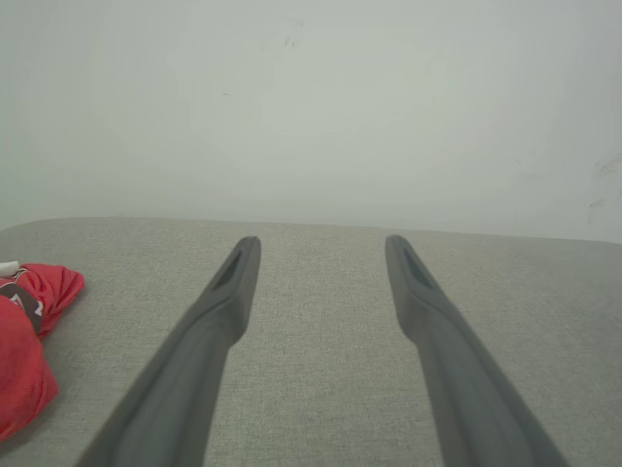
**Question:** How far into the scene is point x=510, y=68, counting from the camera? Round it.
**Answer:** 54 centimeters

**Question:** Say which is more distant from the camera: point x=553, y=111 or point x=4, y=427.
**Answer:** point x=553, y=111

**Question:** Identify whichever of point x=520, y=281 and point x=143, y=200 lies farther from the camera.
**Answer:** point x=143, y=200

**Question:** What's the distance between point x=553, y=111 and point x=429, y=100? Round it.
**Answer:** 27 centimeters

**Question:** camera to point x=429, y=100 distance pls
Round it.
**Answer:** 56 centimeters

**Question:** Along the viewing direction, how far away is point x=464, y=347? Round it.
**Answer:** 6 centimeters

